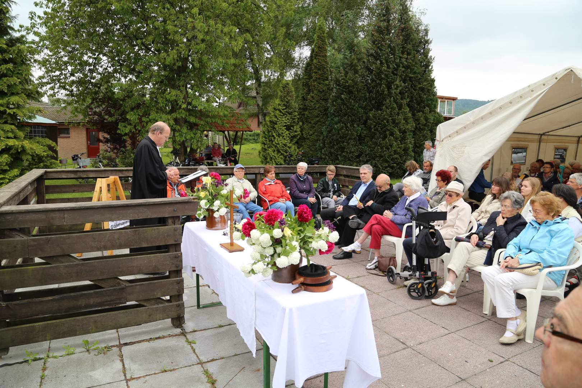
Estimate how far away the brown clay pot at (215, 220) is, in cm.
418.8
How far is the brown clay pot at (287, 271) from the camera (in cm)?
264.1
